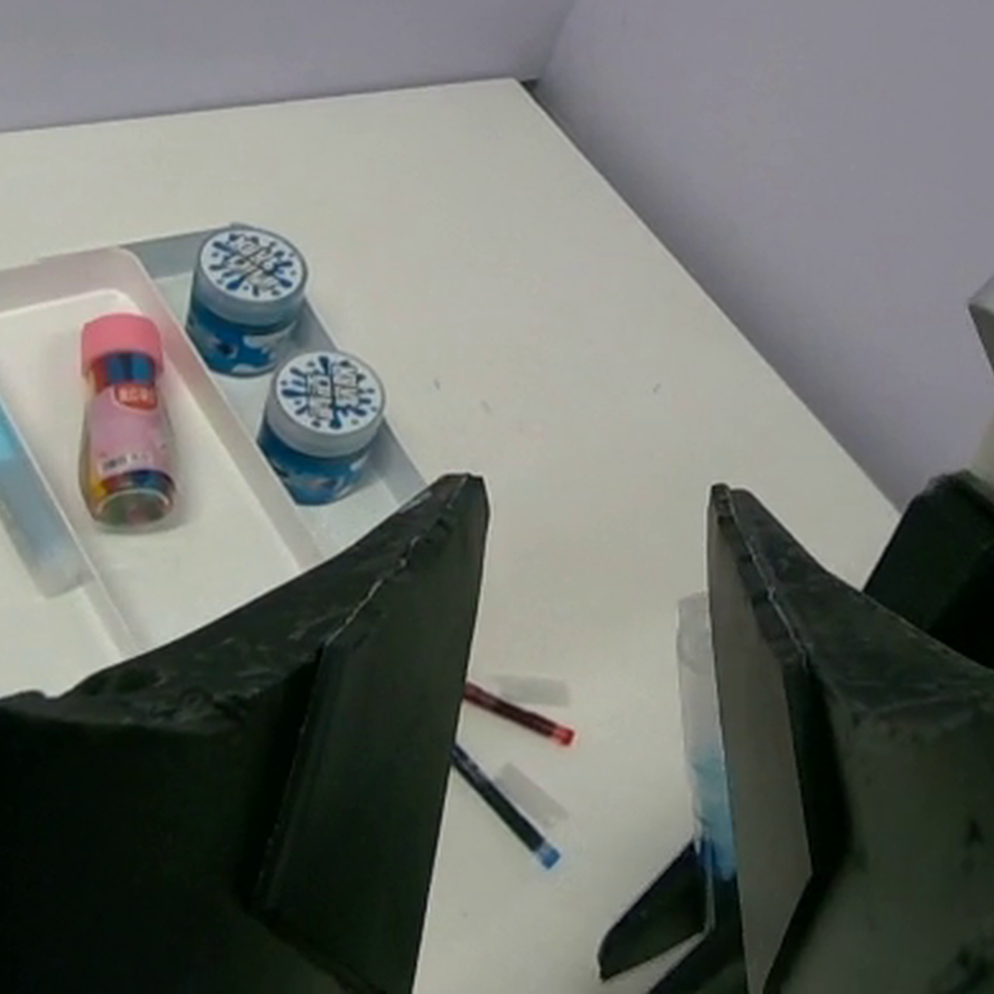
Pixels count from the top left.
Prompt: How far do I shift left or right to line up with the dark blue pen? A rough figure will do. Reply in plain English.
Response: The lateral offset of the dark blue pen from the gripper fingertips is 4 cm left.

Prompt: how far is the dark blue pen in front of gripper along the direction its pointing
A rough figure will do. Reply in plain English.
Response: The fingertips would come level with the dark blue pen after a forward move of 6 cm.

